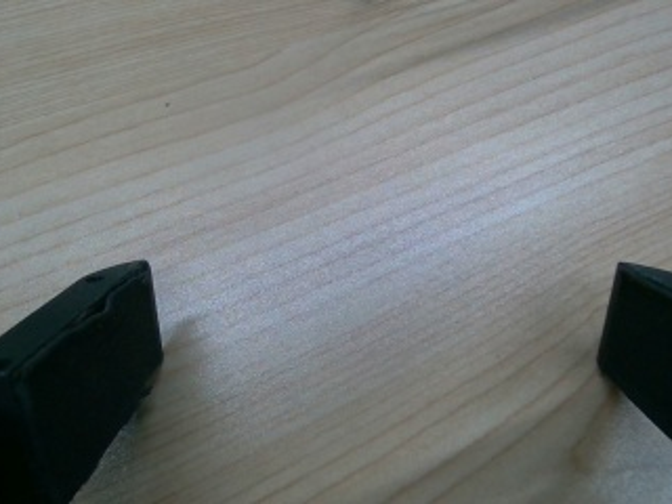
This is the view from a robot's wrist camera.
**Question:** Distance, the surface at (433, 183) to the surface at (481, 370)?
[1] 2.7 centimeters
[2] 4.8 centimeters
[3] 14.6 centimeters
[4] 8.4 centimeters
**Answer:** 2

**Question:** Who's farther from the camera here, the surface at (198, 64) or the surface at (481, 370)?
[1] the surface at (198, 64)
[2] the surface at (481, 370)
**Answer:** 1

**Question:** Tell me which of the surface at (196, 64) and the surface at (454, 229) sits nearer to the lens.
[1] the surface at (454, 229)
[2] the surface at (196, 64)
**Answer:** 1

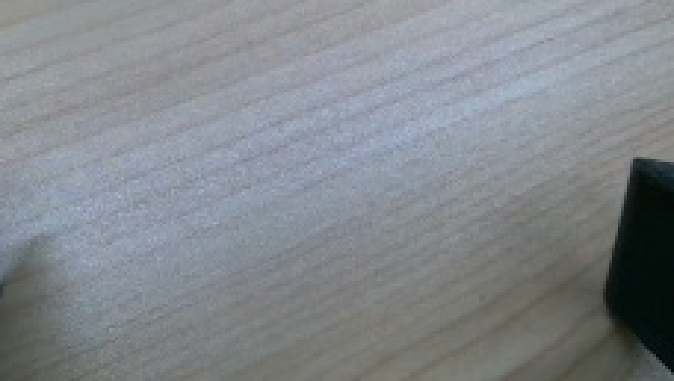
**Question:** Distance, the surface at (143, 187) to the surface at (48, 146)?
**Answer:** 1.8 centimeters.

**Question:** Tell me which of the surface at (663, 119) and the surface at (400, 347) sits nearer to the lens.
[1] the surface at (663, 119)
[2] the surface at (400, 347)
**Answer:** 2

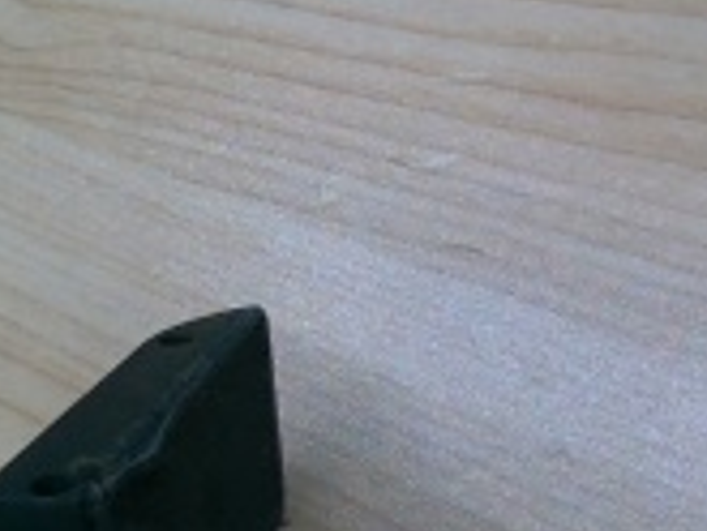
**Question:** Distance, the surface at (280, 224) to the surface at (152, 400)?
[1] 8.9 centimeters
[2] 3.0 centimeters
[3] 15.4 centimeters
[4] 5.1 centimeters
**Answer:** 4

**Question:** Tell me which of the surface at (280, 224) and the surface at (130, 27) sits nearer to the lens.
[1] the surface at (130, 27)
[2] the surface at (280, 224)
**Answer:** 2

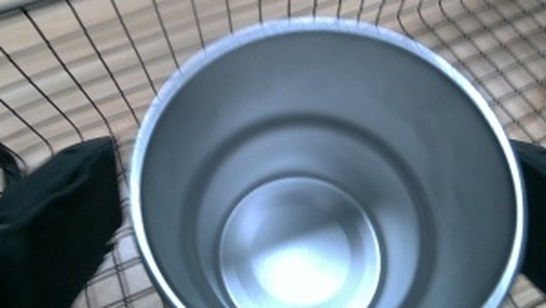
**Question:** Distance, the surface at (95, 57) to the surface at (68, 31)?
[1] 2.9 centimeters
[2] 4.6 centimeters
**Answer:** 1

